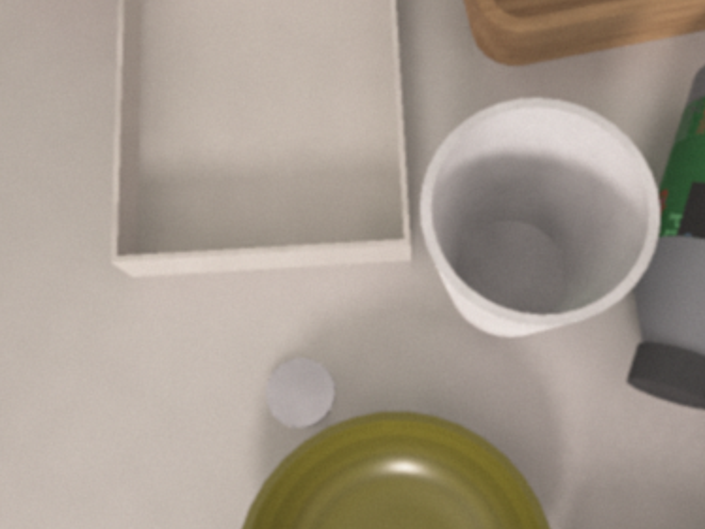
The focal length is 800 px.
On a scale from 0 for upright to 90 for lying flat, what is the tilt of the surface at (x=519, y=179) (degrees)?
8
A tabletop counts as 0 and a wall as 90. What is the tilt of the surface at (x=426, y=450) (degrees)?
46
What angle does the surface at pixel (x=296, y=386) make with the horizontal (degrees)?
0
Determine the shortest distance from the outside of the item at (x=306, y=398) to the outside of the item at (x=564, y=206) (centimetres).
5.2
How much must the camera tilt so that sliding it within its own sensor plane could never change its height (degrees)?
15
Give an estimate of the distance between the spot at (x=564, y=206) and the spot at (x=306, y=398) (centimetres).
11.5
